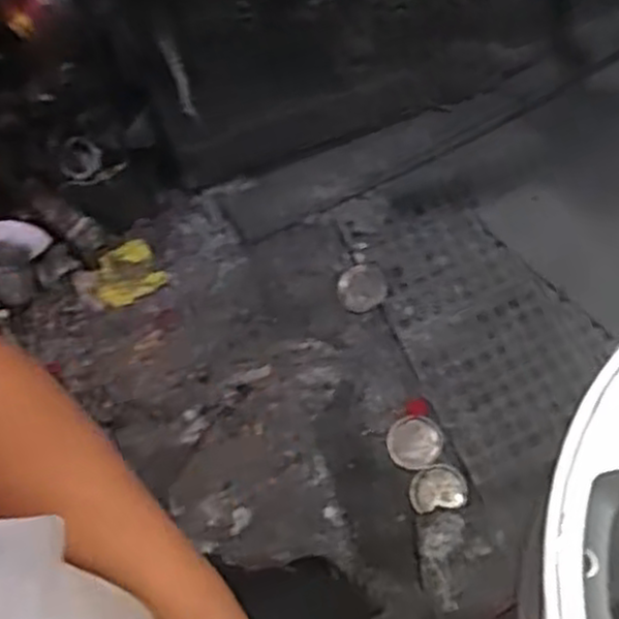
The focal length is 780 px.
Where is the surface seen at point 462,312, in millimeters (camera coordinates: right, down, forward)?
(314, 5, 1565)

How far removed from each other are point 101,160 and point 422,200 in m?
0.645

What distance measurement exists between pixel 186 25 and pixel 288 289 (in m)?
0.577

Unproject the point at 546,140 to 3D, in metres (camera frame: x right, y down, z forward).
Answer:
(0.521, -0.374, 1.629)

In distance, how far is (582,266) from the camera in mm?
1670

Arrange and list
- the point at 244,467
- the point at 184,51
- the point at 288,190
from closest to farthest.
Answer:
the point at 184,51
the point at 244,467
the point at 288,190

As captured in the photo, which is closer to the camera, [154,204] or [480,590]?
[480,590]

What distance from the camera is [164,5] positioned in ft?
3.941

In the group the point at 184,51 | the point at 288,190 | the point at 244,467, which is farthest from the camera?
the point at 288,190

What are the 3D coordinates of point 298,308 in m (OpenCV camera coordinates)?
(-0.016, -0.006, 1.611)

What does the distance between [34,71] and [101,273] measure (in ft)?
1.389

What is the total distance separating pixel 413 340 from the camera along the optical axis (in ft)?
5.072

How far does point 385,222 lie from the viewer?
1.653 meters

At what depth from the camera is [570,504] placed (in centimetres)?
43.1

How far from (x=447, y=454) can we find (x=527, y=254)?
1.630ft

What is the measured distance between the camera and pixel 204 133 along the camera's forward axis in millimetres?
1557

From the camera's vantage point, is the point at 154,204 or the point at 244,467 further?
the point at 154,204

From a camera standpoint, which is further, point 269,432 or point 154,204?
point 154,204

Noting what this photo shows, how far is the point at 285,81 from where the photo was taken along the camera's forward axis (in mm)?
1459

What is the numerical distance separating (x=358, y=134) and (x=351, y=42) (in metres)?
0.323

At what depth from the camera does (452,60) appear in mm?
1570

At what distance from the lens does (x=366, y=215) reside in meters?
1.672

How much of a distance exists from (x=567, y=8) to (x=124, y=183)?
3.303ft
